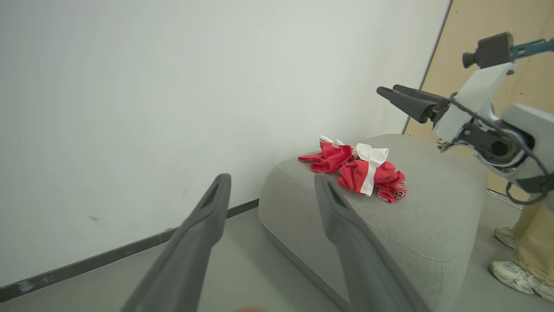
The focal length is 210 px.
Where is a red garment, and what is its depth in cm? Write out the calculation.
Location: (327, 160)
Endpoints: (311, 168), (346, 145)
Size in the image = √((346 - 311)² + (168 - 145)²) = 42 px
True size ≈ 12.8 cm
Depth = focal length · true size / size in the image = 210 · 12.8 / 42 = 64.0 cm
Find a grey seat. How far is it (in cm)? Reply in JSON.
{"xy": [424, 225], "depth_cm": 48.9}
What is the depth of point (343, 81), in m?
1.10
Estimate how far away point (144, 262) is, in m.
0.71
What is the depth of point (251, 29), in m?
0.69
